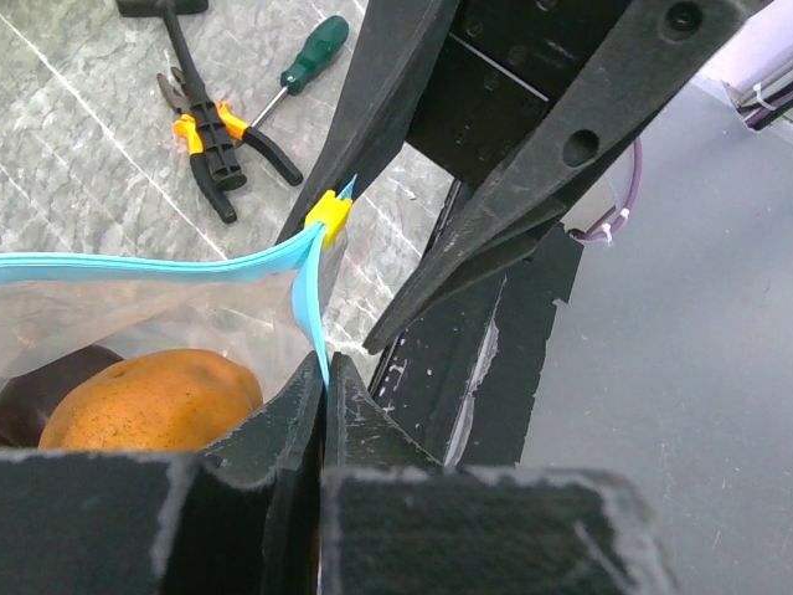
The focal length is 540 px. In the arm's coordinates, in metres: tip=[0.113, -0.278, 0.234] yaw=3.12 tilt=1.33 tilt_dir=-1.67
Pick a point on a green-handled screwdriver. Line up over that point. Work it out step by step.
Green-handled screwdriver: pixel (327, 37)
Spot straight below the gripper: (247, 466)
Error right in the image ≈ 0.030 m
Error up in the image ≈ 0.349 m
Image right, in the arm's axes = (cos(yaw), sin(yaw)) = (cos(3.12), sin(3.12)) = (-1.000, 0.022)
Image up, in the arm's axes = (-sin(yaw), cos(yaw)) = (-0.022, -1.000)
Move = error right × image right + error up × image up = 0.030 × (-1.000, 0.022) + 0.349 × (-0.022, -1.000) = (-0.038, -0.348) m
Target = tip + move = (0.113, -0.278) + (-0.038, -0.348) = (0.075, -0.626) m
Distance to move = √((-0.038)² + (-0.348)²) = 0.350 m
Lined up already (within 0.02 m)? 0.350 ≥ 0.02, so no
